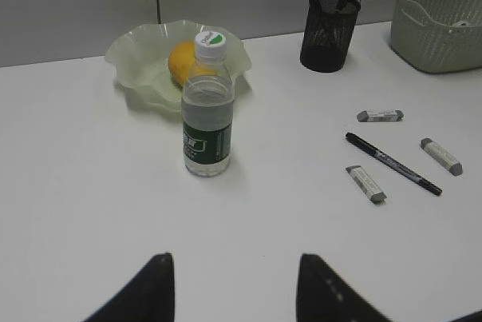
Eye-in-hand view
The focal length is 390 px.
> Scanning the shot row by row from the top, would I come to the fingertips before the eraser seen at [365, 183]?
no
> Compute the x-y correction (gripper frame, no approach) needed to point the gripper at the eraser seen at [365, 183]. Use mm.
164 millimeters to the right; 102 millimeters down
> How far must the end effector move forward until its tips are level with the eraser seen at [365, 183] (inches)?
about 13.6 inches
